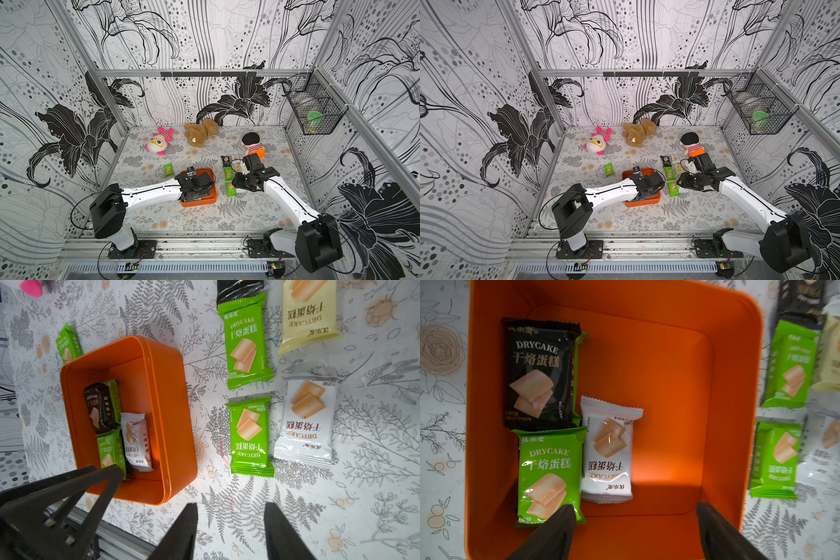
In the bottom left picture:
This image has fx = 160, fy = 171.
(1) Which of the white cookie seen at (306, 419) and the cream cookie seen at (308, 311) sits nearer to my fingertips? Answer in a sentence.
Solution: Of the two candidates, the white cookie seen at (306, 419) and the cream cookie seen at (308, 311), the one nearest the TCP is the white cookie.
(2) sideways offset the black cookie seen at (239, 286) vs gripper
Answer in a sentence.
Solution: Lining my fingers up with the black cookie seen at (239, 286) takes a sideways move of 0.3 in right.
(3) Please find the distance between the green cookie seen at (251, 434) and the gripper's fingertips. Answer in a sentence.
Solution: Right now, the green cookie seen at (251, 434) is 3.6 in from the gripper tips.
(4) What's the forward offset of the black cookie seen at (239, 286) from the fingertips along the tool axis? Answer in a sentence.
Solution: Depth-wise, along the approach, the black cookie seen at (239, 286) lies in front of the fingers by 5.6 in.
